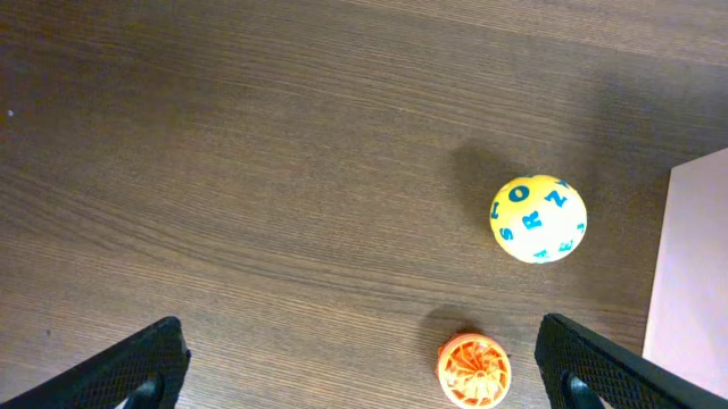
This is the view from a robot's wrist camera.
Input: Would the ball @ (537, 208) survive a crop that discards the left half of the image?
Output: Yes.
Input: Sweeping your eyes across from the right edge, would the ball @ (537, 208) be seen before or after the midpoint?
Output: Before.
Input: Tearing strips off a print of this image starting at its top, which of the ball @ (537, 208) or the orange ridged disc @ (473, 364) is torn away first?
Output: The ball.
